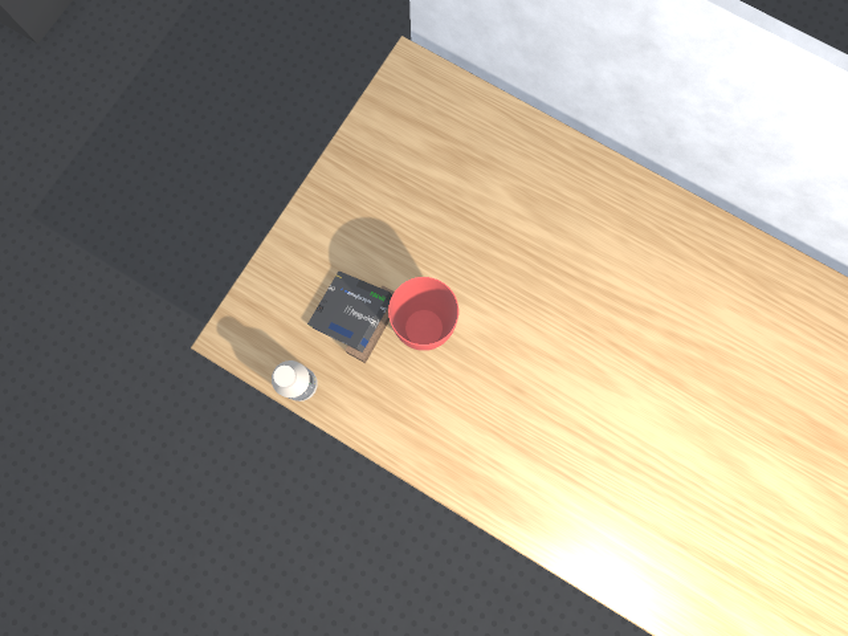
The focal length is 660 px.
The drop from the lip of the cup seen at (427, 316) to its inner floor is 13.3 cm.
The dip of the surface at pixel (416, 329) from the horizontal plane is 0°.
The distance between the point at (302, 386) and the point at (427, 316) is 23.1 cm.
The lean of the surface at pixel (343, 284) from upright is 64°.
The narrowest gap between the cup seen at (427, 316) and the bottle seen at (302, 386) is 13.9 cm.
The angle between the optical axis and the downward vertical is 11°.
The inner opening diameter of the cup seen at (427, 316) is 9.5 cm.
